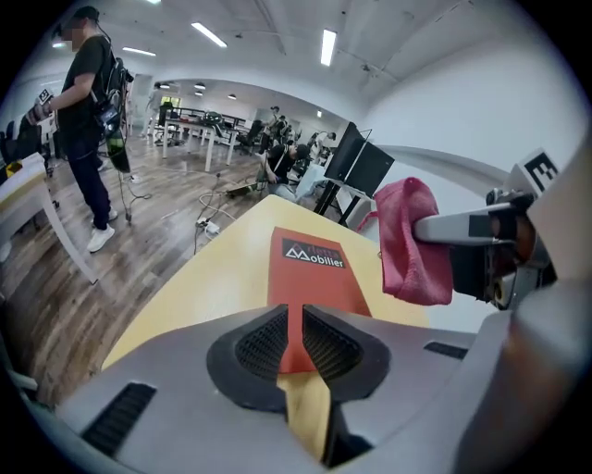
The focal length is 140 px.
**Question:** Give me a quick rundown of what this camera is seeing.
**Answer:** A gripper is in the foreground over a pale yellow tabletop, with a flat red item with printed lettering just beyond its jaws. On the right, another arm or gripper holds a pinkish-red cloth. Behind that is a big room with a wood-look floor, desks, equipment and several people, including one standing on the left in dark clothes.

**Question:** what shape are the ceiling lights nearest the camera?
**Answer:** They're long, thin rectangles.

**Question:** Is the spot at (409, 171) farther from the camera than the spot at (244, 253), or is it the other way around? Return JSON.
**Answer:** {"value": "spot at (409, 171)"}

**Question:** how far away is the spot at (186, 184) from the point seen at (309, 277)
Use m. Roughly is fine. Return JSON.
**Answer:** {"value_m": 2.1}

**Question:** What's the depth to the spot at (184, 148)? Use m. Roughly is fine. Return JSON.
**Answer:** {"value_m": 2.5}

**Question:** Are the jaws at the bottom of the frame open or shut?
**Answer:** They're open, with a gap between the two black pads.

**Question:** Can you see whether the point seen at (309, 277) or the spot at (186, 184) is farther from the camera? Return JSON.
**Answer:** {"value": "spot at (186, 184)"}

